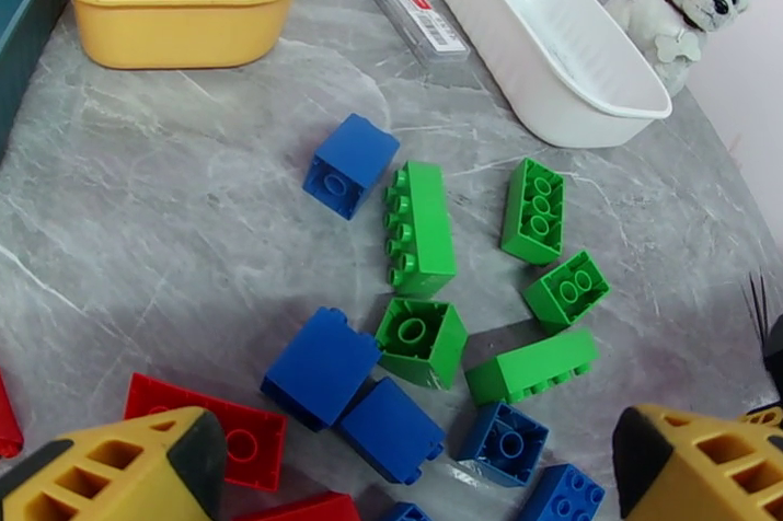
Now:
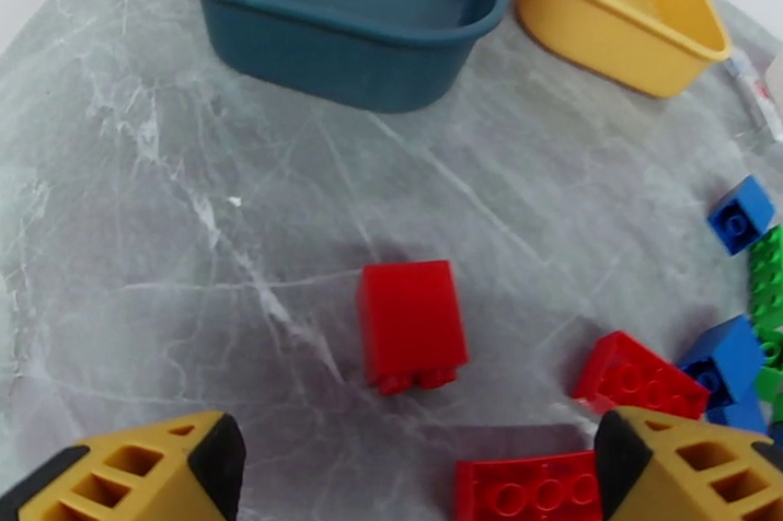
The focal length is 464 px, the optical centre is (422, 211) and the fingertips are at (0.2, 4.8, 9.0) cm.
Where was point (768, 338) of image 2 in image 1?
[412, 312]
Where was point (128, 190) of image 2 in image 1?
out of view
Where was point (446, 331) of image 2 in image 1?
out of view
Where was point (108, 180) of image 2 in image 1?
out of view
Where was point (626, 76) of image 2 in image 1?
[186, 59]
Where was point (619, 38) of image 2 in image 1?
[153, 27]
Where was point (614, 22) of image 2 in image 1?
[140, 15]
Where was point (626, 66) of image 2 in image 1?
[178, 50]
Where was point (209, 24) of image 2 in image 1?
out of view
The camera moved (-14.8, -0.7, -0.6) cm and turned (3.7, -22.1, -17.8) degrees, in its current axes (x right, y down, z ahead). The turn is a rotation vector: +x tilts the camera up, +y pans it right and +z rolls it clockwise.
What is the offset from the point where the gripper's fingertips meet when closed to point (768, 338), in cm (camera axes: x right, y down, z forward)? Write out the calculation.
In image 1: (412, 312)
Lens distortion: too large to triangulate
Depth: about 20.5 cm
Right of the camera: about 20.7 cm
Down from the camera: about 7.6 cm
Offset = (right, down, depth) - fingertips = (20.7, 7.6, 20.5) - (0.2, 4.8, 9.0) = (20.5, 2.8, 11.5) cm
Between the fingers? no
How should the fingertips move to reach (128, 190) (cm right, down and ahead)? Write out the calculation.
In image 1: out of view, so can't triangulate
Depth: about 18.0 cm
Right of the camera: about -13.6 cm
Down from the camera: about -0.9 cm
Offset = (right, down, depth) - fingertips = (-13.6, -0.9, 18.0) - (0.2, 4.8, 9.0) = (-13.8, -5.7, 9.0) cm
Between the fingers? no
